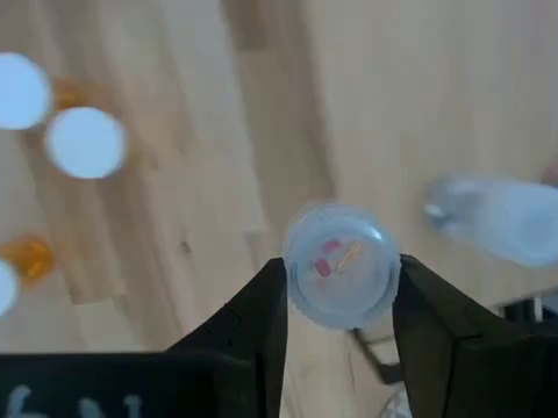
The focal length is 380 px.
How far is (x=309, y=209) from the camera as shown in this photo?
339mm

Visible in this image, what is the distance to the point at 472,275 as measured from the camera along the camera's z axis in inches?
8.08

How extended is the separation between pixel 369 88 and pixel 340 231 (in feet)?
0.351

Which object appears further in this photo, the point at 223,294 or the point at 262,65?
the point at 223,294

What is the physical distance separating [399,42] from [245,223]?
0.656 ft

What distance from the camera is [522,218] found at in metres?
0.151

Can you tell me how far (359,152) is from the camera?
0.185 meters

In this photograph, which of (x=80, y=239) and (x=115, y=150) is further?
(x=80, y=239)

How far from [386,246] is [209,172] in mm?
244

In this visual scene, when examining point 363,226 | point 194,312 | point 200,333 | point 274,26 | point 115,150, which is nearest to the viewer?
point 200,333

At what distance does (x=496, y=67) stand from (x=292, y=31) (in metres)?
0.176

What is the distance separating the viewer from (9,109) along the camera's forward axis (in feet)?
0.771

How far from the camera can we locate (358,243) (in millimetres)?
99

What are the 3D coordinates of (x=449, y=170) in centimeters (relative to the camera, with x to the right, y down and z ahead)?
(8.8, -2.0, 19.3)

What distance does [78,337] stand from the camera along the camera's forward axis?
13.01 inches

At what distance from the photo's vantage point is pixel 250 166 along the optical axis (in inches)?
12.85

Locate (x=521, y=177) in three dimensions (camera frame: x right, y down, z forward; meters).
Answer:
(0.132, -0.017, 0.200)
